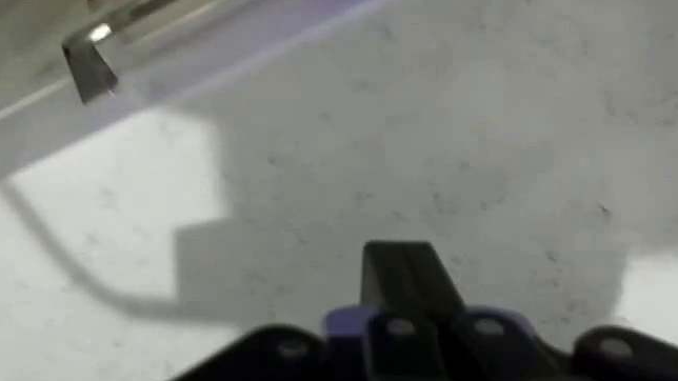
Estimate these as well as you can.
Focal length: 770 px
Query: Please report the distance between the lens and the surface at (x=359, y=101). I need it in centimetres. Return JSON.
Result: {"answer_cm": 21.3}
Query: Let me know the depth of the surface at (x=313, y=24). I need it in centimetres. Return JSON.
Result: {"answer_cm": 20.5}
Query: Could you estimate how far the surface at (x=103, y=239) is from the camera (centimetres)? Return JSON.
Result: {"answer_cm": 22.8}
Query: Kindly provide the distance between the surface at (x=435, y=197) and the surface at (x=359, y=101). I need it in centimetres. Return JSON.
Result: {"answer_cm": 3.7}
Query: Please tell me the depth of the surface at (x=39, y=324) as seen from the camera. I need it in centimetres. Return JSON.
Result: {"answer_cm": 24.1}
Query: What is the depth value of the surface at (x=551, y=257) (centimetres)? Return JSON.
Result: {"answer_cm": 23.9}
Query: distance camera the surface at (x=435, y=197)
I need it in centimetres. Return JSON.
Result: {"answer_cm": 22.8}
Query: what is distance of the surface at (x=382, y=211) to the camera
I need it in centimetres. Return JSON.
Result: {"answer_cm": 22.9}
